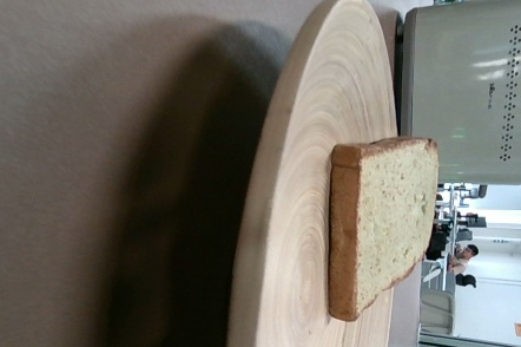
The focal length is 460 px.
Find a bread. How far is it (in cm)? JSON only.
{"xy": [383, 222], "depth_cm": 29.0}
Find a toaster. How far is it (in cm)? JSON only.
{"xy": [470, 87], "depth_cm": 58.4}
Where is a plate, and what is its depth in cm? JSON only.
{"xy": [307, 242], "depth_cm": 23.6}
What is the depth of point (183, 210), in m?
0.162
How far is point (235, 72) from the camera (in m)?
0.191
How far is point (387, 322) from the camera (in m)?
0.403
